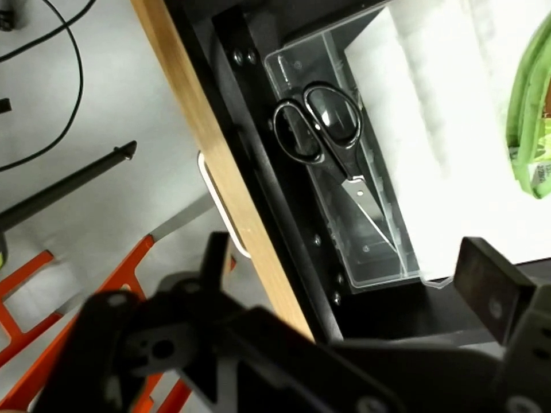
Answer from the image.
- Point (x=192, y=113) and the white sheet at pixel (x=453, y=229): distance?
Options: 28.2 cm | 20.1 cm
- 20.1 cm
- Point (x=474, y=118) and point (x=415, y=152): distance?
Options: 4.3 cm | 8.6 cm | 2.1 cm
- 4.3 cm
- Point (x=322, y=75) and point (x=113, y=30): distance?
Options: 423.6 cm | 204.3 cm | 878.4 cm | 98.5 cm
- 98.5 cm
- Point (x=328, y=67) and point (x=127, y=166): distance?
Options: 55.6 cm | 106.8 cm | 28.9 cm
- 106.8 cm
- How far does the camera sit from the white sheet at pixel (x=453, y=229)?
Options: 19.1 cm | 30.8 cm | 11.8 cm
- 30.8 cm
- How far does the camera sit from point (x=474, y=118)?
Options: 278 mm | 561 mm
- 278 mm
